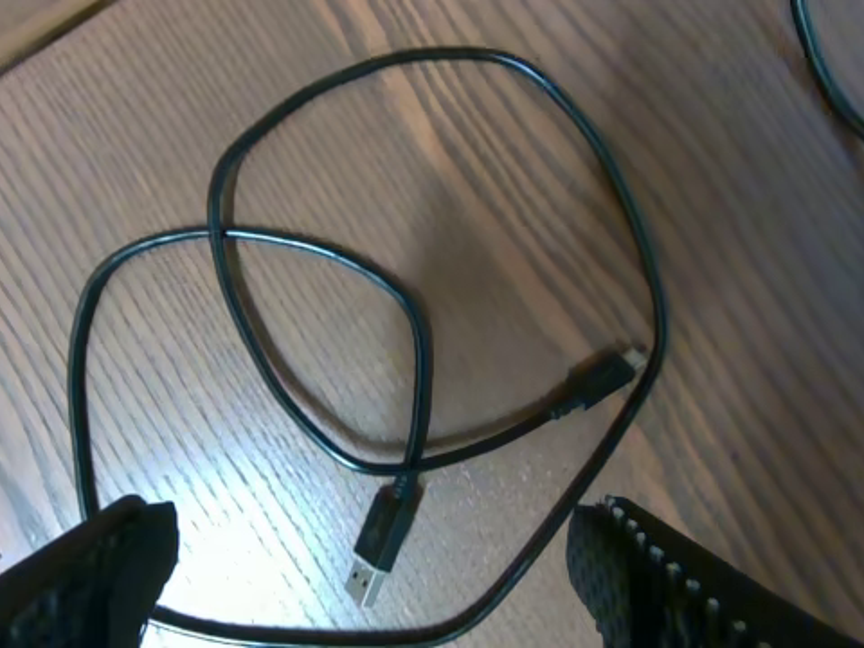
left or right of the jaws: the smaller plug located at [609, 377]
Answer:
Going by the photo, right.
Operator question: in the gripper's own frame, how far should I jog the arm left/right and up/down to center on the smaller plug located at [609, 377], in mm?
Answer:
Go 82 mm to the right and 33 mm down.
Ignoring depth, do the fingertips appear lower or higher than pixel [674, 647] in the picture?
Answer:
In the picture, the fingertips appear higher than pixel [674, 647].
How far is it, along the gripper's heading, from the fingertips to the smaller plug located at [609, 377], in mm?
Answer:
103 mm.
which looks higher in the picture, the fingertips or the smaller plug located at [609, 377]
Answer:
The smaller plug located at [609, 377] is higher in the picture.
